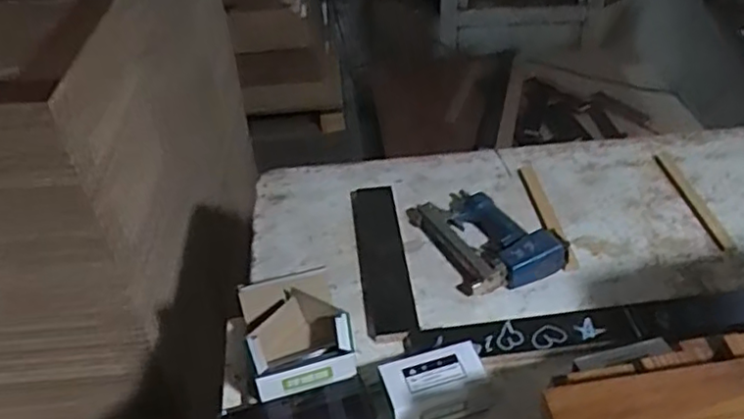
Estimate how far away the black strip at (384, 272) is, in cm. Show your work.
Edges: (369, 187), (393, 334)
Physical size ≈ 20.5 cm
Apparent size = √((393 - 369)² + (334 - 187)²) = 149 px
Focal length ≈ 660 px
Depth = focal length × physical size / apparent size = 660 × 20.5 / 149 = 90.8 cm
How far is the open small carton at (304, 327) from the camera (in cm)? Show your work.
Edges: (283, 275), (311, 389)
Physical size ≈ 13.8 cm
Apparent size = √((311 - 283)² + (389 - 275)²) = 117 px
Depth = focal length × physical size / apparent size = 660 × 13.8 / 117 = 77.8 cm
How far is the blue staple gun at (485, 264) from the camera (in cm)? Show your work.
Edges: (406, 210), (568, 262)
Physical size ≈ 23.7 cm
Apparent size = √((568 - 406)² + (262 - 210)²) = 170 px
Depth = focal length × physical size / apparent size = 660 × 23.7 / 170 = 92.0 cm
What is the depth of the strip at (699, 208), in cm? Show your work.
Edges: (658, 152), (730, 250)
Physical size ≈ 18.6 cm
Apparent size = √((730 - 658)² + (250 - 152)²) = 122 px
Depth = focal length × physical size / apparent size = 660 × 18.6 / 122 = 100.6 cm
